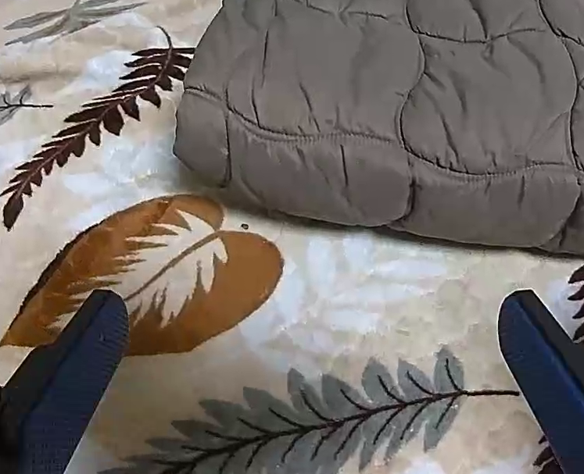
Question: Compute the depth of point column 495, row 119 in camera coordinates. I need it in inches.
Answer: 9.1

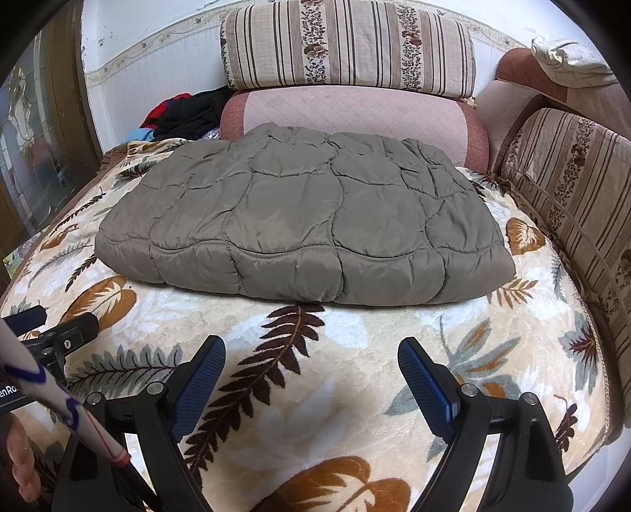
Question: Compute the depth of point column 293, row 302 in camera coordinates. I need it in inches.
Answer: 10.7

